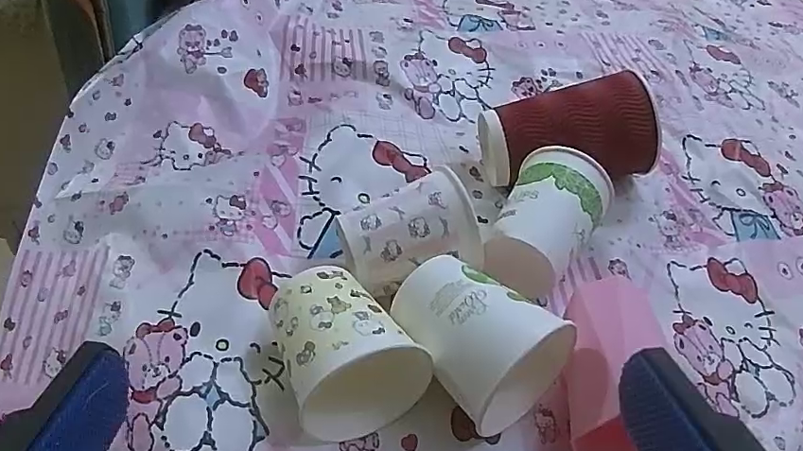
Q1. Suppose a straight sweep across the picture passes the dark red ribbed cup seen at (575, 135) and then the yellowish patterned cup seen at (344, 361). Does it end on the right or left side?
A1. left

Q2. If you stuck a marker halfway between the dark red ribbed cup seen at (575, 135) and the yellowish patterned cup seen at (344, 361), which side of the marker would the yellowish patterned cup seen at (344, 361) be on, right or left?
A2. left

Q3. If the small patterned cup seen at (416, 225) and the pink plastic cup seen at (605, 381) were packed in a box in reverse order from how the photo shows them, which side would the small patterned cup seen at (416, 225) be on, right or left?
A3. right

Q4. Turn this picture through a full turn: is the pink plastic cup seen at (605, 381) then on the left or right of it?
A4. right

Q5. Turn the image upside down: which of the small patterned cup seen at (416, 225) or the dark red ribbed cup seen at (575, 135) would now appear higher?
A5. the small patterned cup

